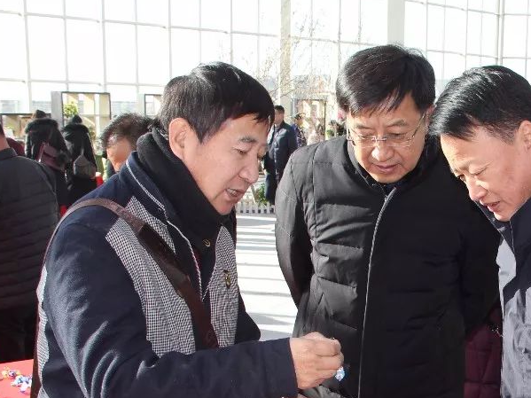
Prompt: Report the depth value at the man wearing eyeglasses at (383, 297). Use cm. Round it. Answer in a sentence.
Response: Relative to the camera, the man wearing eyeglasses at (383, 297) sits at a depth of 271cm.

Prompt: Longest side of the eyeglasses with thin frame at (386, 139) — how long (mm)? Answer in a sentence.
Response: In real life, the eyeglasses with thin frame at (386, 139) is about 138mm long.

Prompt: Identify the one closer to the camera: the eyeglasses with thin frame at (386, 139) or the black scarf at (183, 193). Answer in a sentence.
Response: For the eyeglasses with thin frame at (386, 139) versus the black scarf at (183, 193), closer to the camera is the black scarf.

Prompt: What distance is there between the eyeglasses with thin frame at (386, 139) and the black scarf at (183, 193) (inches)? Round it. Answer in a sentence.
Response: Measured point to point, the eyeglasses with thin frame at (386, 139) and the black scarf at (183, 193) are 24in apart.

